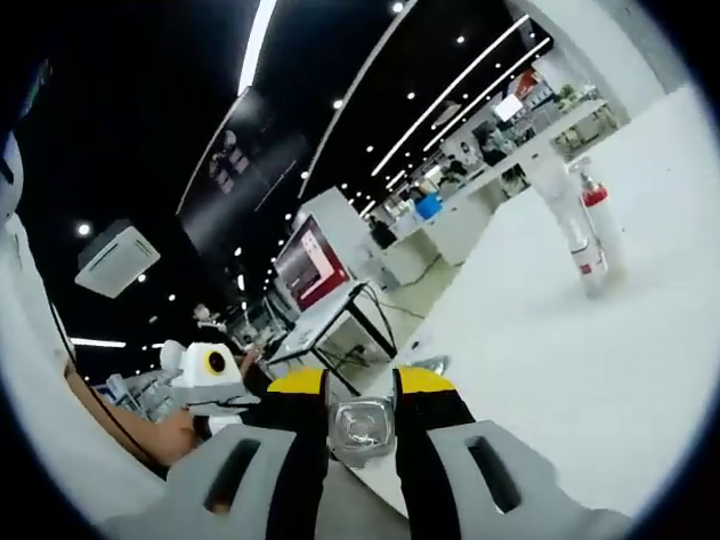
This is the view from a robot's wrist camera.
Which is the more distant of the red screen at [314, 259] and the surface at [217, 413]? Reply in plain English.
The red screen at [314, 259] is farther.
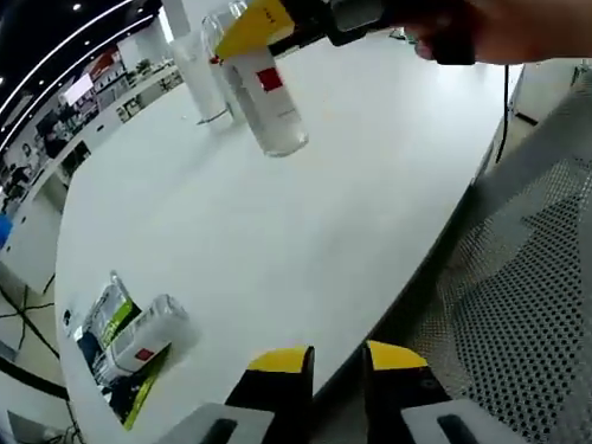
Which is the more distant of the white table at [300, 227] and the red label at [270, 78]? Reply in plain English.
The white table is farther.
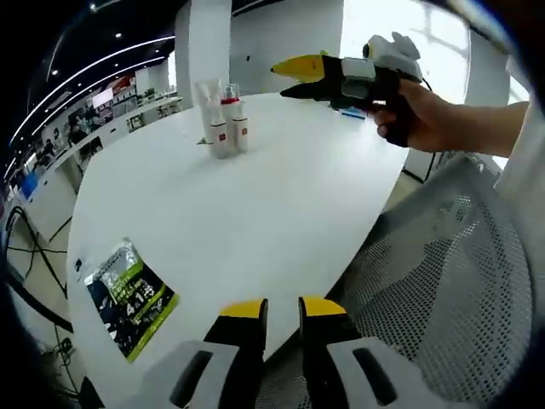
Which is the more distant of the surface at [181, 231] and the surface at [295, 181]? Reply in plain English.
The surface at [295, 181] is farther.
